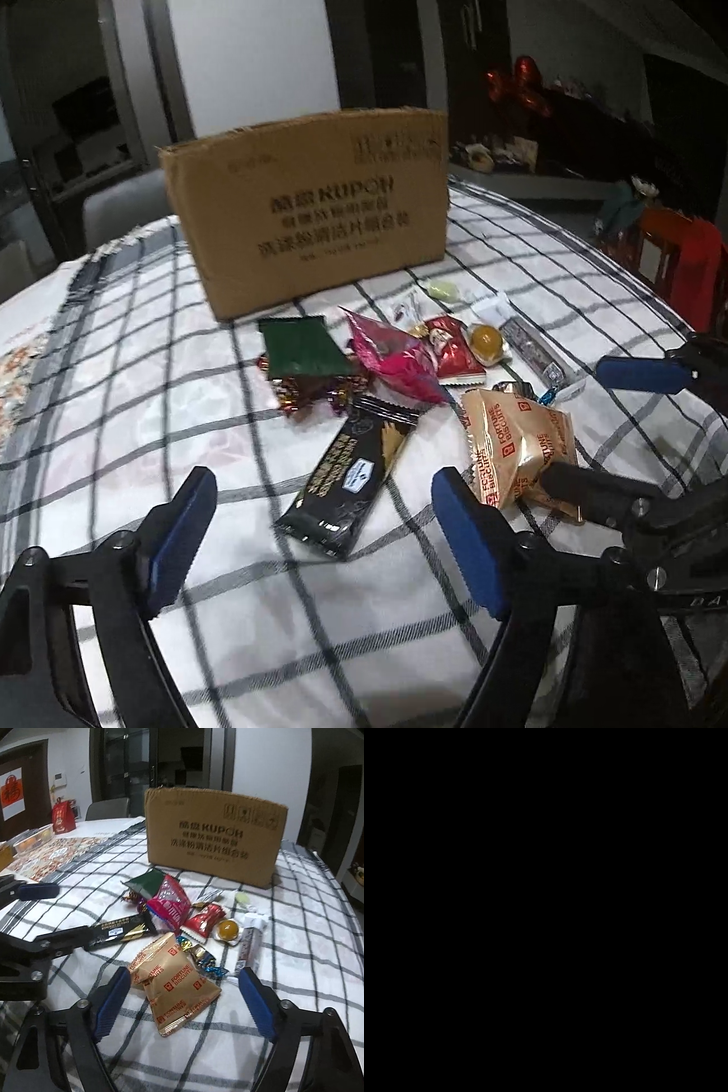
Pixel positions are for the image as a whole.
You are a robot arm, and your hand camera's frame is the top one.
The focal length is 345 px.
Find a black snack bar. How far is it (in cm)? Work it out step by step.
Position in the image: (354, 477)
Edges: (321, 457), (379, 487)
Size in pixels = √((379 - 321)² + (487 - 457)²) = 65 px
True size ≈ 3.4 cm
Depth = focal length · true size / size in pixels = 345 · 3.4 / 65 = 18.0 cm
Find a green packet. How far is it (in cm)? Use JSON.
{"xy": [302, 347], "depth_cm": 21.1}
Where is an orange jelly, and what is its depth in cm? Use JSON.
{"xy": [486, 339], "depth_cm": 21.9}
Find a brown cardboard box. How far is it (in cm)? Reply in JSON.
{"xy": [311, 208], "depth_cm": 23.9}
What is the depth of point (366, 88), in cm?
247.9
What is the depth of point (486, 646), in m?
0.10
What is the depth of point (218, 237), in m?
0.23
